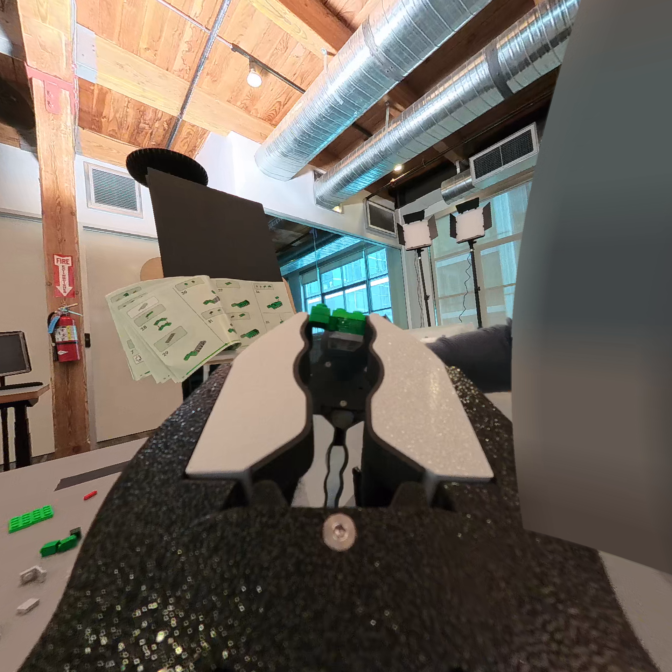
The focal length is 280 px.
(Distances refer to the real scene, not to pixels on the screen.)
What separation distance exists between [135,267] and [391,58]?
3.327 meters

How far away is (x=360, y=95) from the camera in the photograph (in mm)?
2274

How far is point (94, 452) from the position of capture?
1.739 feet

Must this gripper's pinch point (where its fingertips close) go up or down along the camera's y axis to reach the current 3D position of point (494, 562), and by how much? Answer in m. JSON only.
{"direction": "down", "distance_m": 0.046}

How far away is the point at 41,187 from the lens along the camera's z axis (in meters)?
1.942

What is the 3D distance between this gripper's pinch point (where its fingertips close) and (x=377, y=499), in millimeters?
156

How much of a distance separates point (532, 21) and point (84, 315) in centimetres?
458.5

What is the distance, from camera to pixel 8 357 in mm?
2058

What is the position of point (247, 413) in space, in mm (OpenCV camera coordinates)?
(-24, 21, 77)

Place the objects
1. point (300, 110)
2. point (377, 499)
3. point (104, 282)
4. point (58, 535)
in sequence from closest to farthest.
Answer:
point (377, 499) < point (58, 535) < point (300, 110) < point (104, 282)

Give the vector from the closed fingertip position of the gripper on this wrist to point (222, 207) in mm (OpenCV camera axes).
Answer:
(-290, -319, 576)

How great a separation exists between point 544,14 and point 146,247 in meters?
4.170

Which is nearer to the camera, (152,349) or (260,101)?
(152,349)

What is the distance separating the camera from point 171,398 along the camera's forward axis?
3.587 metres

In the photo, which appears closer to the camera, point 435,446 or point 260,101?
point 435,446

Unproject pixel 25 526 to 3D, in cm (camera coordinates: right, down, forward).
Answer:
(-32.5, 20.0, 29.5)

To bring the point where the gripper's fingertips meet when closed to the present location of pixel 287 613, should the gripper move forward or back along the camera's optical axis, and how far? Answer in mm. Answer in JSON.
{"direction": "back", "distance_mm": 103}

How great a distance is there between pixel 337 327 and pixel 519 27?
3.073 m

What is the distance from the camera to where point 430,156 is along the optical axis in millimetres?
3796

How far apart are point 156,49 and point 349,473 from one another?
3.651m

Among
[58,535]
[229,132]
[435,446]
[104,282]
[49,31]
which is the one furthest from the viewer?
[104,282]

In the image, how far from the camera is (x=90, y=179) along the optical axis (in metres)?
3.126

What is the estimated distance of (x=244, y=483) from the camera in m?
0.062

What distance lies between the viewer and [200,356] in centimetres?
49.7

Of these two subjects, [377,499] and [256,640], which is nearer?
[256,640]

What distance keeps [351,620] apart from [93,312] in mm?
4065

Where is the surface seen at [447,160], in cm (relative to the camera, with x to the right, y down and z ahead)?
(163.4, -258.1, 414.5)
